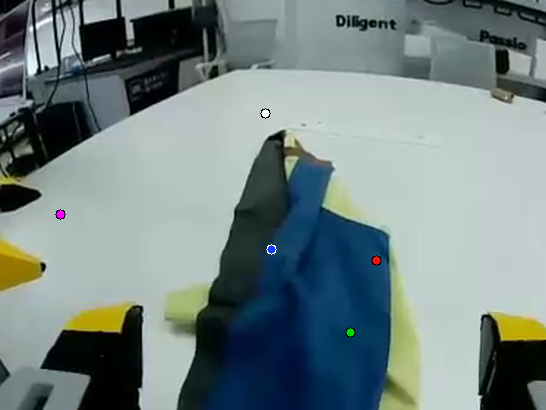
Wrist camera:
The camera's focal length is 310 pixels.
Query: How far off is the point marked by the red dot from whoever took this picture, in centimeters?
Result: It's 24.6 cm away.
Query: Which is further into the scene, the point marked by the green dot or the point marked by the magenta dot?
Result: The point marked by the magenta dot.
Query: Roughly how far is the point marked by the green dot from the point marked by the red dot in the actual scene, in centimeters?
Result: It's about 7.5 cm.
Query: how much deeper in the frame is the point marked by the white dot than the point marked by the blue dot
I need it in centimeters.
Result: by 38.9 cm
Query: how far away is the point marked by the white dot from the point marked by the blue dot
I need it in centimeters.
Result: 45.8 cm
